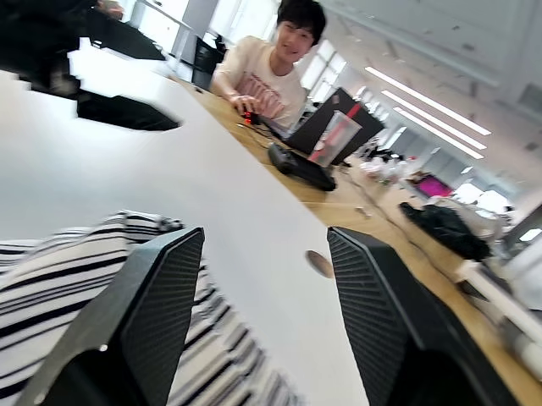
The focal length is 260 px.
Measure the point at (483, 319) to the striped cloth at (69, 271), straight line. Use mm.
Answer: 680 millimetres
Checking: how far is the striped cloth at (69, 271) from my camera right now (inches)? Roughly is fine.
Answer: 7 inches
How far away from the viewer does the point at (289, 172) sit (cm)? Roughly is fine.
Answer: 58 centimetres
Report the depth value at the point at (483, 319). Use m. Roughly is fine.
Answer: 0.51 metres
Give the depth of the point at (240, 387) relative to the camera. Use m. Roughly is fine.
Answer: 0.16 metres
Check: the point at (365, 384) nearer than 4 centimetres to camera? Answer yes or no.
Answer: No
